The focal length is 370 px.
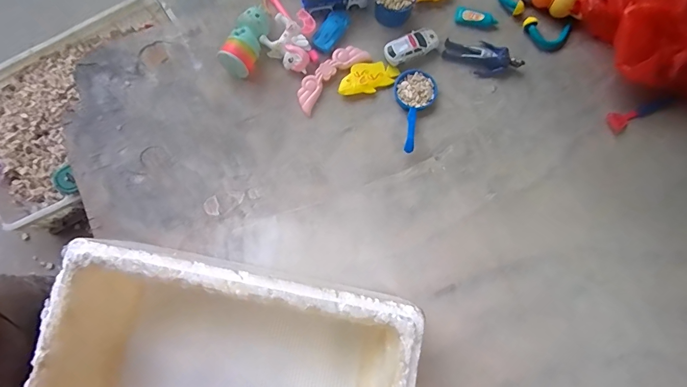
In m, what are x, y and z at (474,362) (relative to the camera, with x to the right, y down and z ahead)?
(0.186, 0.238, 0.527)

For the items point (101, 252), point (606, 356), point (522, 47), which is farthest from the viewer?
point (522, 47)

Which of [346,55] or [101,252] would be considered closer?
[101,252]

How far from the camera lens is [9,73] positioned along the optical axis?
1.024m

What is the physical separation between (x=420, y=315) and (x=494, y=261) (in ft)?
0.650

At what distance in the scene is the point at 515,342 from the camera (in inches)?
20.68

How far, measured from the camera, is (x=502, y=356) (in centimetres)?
52.4

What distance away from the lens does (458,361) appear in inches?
20.82

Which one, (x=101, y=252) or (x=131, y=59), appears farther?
(x=131, y=59)

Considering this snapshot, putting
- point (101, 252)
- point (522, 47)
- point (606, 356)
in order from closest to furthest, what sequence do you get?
point (101, 252) < point (606, 356) < point (522, 47)

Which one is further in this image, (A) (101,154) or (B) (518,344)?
(A) (101,154)

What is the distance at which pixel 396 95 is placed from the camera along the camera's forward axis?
598 millimetres

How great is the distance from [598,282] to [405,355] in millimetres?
333

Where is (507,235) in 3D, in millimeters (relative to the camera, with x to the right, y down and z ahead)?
(242, 62, 551)

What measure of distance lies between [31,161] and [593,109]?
1298mm

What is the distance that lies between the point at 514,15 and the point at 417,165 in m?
0.293

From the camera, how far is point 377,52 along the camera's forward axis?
619 mm

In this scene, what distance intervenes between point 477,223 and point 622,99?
302 millimetres

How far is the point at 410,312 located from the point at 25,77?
121.1 cm

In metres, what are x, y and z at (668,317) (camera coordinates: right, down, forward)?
(0.466, 0.178, 0.535)

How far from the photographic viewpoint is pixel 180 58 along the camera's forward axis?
2.052 feet

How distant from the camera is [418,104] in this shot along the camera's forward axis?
585 mm

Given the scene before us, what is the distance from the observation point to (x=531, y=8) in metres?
0.604
